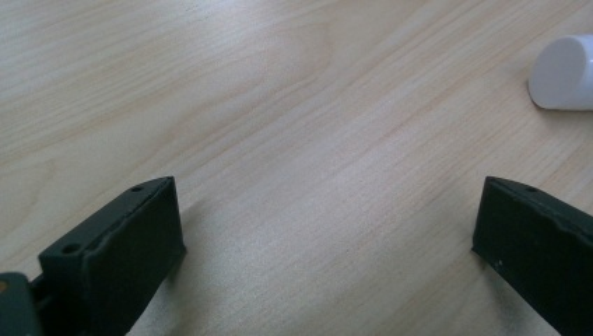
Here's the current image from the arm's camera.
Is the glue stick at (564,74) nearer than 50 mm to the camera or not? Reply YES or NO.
NO
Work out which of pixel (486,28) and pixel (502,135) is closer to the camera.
pixel (502,135)
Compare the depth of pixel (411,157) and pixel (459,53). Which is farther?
pixel (459,53)
